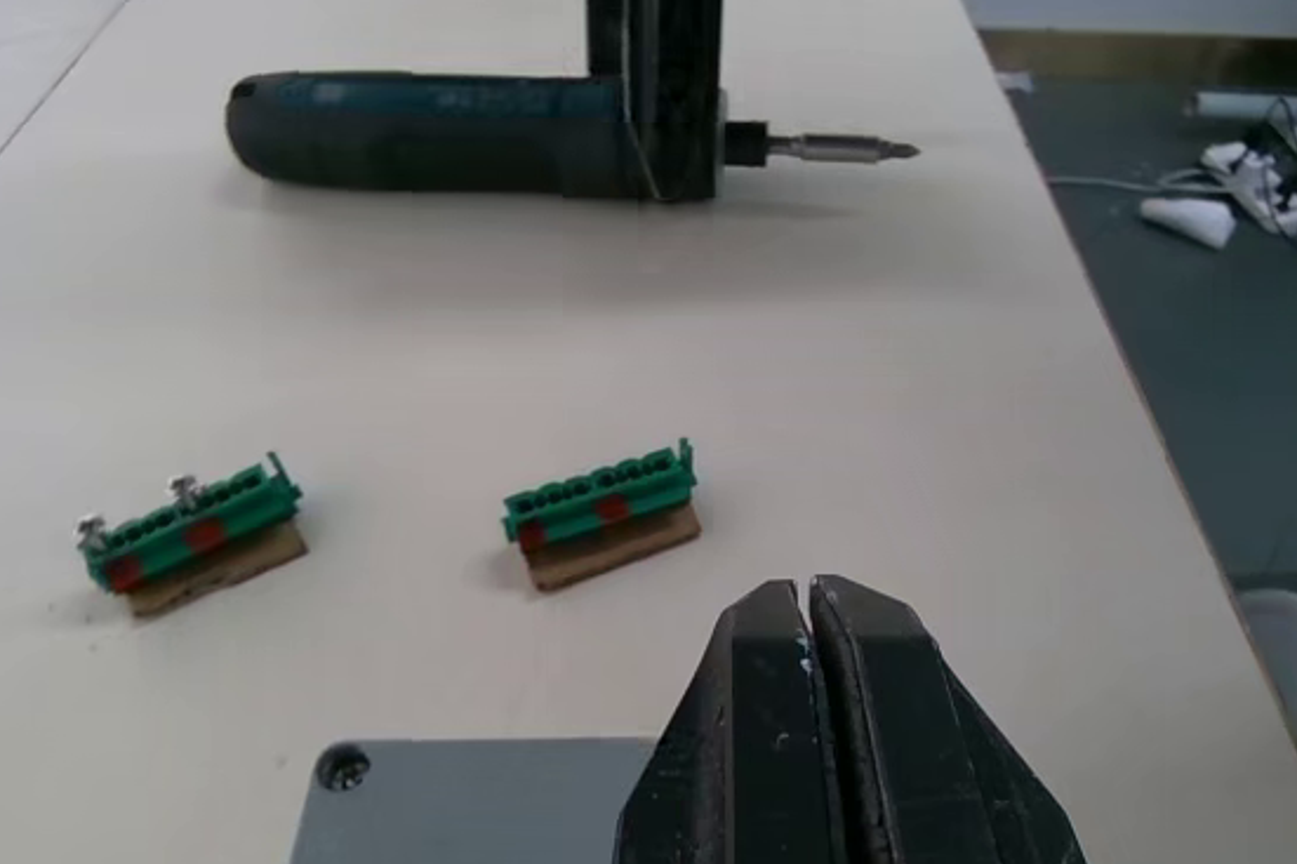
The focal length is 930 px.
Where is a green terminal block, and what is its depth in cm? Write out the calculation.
Location: (653, 483)
Opposite edges: (507, 529), (693, 468)
Apparent span = √((693 - 507)² + (529 - 468)²) = 196 px
Physical span ≈ 4.4 cm
Distance = focal length · physical span / apparent span = 930 · 4.4 / 196 = 20.9 cm
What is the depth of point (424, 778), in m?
0.127
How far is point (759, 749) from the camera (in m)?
0.065
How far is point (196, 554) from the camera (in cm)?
21.0
